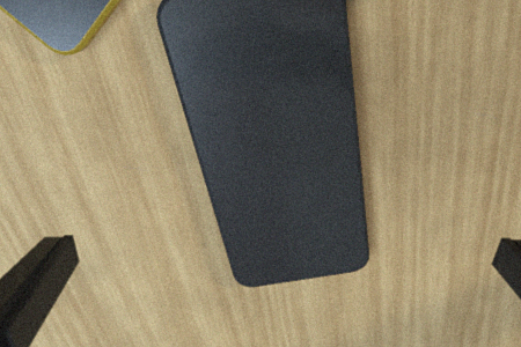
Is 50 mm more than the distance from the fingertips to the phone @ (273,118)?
no

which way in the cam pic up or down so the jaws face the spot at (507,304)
down

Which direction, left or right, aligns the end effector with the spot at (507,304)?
right

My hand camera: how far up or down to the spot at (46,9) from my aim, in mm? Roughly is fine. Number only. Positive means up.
52

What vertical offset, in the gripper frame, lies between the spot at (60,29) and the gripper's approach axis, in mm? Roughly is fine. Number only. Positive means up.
45

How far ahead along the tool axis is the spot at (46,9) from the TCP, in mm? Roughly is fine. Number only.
74

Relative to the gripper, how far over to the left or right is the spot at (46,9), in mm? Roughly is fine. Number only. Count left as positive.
85

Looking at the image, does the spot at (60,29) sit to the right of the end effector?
no

